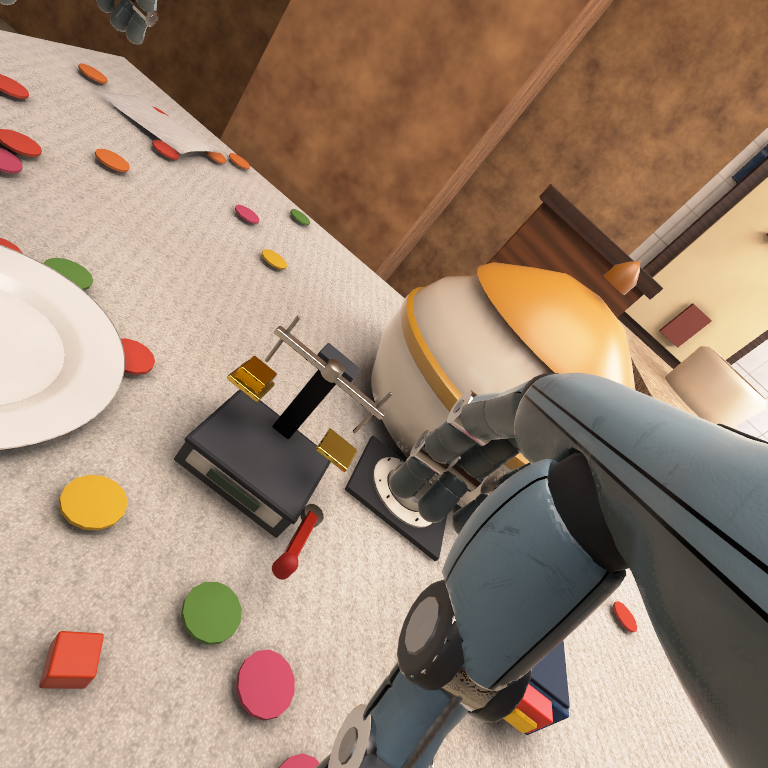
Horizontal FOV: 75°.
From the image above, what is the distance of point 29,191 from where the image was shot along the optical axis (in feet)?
2.06

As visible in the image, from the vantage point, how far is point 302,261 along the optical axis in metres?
0.99

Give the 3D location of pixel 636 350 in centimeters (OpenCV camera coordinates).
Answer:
(96.9, -12.9, 191.5)

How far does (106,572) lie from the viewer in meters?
0.39

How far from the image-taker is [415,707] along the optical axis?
0.11 metres

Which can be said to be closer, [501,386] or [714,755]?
[501,386]

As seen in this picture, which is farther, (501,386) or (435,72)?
(435,72)

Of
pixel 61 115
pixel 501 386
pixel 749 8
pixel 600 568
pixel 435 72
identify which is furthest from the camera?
pixel 749 8

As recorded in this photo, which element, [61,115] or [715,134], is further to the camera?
[715,134]

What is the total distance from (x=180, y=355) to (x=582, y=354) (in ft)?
1.64

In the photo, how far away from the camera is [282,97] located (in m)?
1.15

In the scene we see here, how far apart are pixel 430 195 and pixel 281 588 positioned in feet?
3.16

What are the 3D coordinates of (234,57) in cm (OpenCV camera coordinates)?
(-71.0, -155.1, 237.1)

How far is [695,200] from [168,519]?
250.3 cm

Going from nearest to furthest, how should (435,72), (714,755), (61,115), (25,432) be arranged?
(25,432) → (714,755) → (61,115) → (435,72)

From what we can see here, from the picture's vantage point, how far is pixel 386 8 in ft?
3.39

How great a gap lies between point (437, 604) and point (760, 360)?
290.4cm

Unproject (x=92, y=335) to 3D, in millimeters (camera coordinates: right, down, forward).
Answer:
(-301, -50, 515)

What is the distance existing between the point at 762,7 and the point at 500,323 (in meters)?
2.21

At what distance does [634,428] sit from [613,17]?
8.345 ft

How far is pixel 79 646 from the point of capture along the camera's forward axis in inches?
12.88

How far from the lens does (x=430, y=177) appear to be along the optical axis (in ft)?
3.78

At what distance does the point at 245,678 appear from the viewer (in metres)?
0.39
